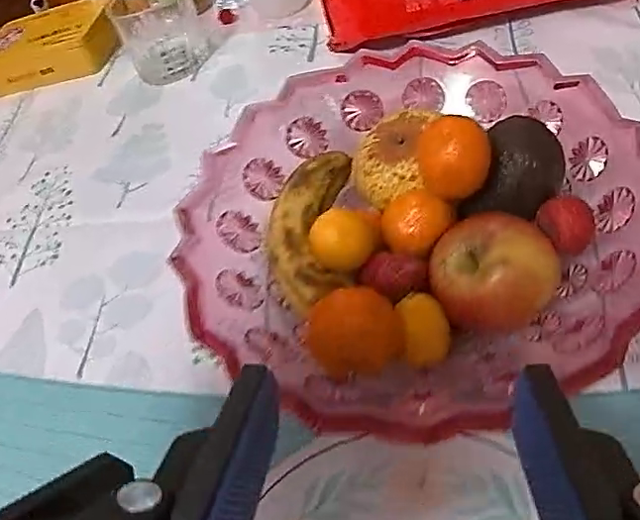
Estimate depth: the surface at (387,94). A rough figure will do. roughly 41 cm
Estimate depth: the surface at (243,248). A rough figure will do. roughly 36 cm
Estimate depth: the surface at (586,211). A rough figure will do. roughly 30 cm
